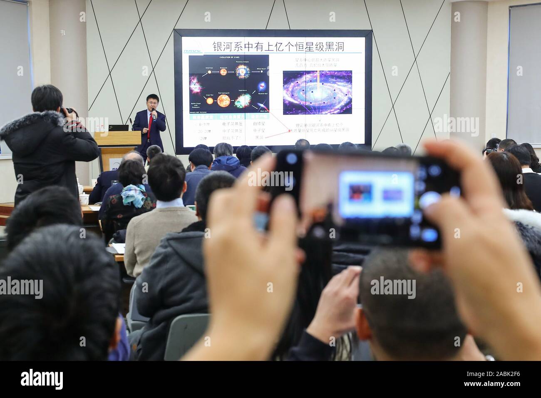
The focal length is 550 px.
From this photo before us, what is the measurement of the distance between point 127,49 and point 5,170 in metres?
2.48

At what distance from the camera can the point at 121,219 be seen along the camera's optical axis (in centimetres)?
368

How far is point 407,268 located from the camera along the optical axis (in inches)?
35.2

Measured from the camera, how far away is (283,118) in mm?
8453

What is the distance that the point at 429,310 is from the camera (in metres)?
0.85

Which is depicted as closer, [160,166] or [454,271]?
[454,271]

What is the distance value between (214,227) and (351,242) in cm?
15

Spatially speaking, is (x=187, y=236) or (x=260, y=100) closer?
(x=187, y=236)

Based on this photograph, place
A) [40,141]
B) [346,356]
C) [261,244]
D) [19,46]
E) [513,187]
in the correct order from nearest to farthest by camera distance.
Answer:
1. [261,244]
2. [346,356]
3. [513,187]
4. [40,141]
5. [19,46]

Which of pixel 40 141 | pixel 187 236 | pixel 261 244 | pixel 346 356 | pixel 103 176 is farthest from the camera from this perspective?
pixel 103 176

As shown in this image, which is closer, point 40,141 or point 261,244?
point 261,244

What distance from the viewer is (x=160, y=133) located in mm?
8234

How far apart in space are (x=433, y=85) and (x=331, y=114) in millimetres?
1862

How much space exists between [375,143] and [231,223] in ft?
28.4

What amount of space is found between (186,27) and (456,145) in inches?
328

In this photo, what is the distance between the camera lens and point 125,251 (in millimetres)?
3018

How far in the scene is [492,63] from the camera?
29.5 ft

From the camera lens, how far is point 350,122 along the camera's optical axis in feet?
28.3

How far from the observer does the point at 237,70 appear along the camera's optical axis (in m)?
8.25

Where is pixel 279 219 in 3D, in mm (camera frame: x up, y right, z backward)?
(-16, 7, -415)

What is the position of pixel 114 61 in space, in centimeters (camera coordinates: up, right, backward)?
(205, -232, -818)

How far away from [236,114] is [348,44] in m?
2.08

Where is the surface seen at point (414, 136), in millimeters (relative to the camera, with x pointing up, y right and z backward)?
(1035, 2376, -9062)
